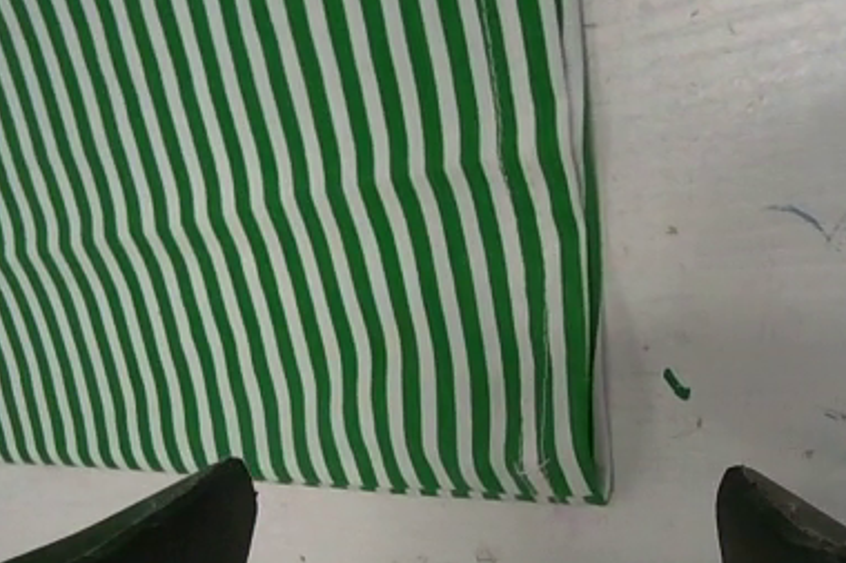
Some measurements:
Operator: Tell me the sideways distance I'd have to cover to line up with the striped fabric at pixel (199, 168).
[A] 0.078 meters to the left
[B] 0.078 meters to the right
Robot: A
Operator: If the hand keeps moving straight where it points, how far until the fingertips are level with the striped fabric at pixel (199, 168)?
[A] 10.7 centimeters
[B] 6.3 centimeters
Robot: A
